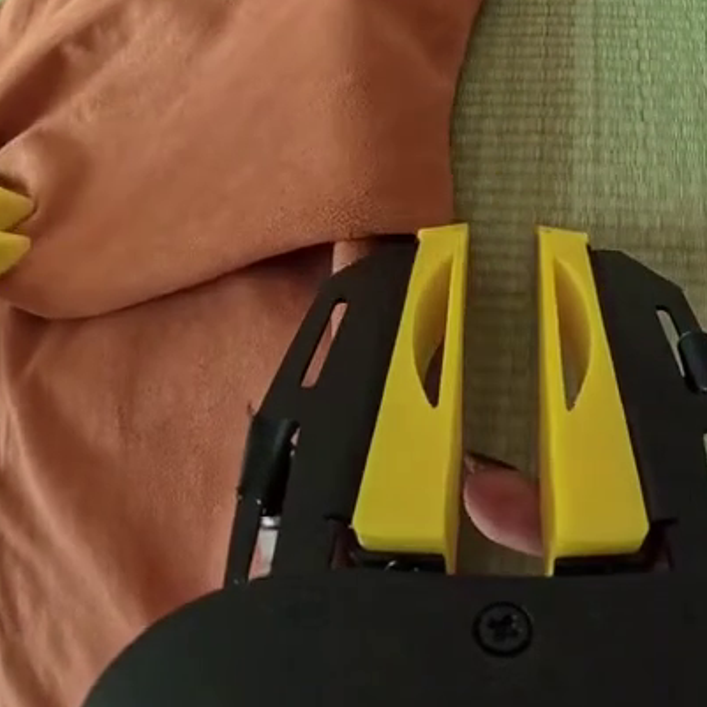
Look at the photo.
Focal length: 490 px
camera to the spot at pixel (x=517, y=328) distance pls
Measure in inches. The depth is 7.0 in.
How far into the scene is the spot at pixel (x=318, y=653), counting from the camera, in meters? I'd estimate 0.053 m.
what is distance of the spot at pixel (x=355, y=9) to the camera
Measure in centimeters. That's 17.7 cm.
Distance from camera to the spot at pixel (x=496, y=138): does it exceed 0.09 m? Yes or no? yes
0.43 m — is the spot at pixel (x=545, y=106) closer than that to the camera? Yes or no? yes
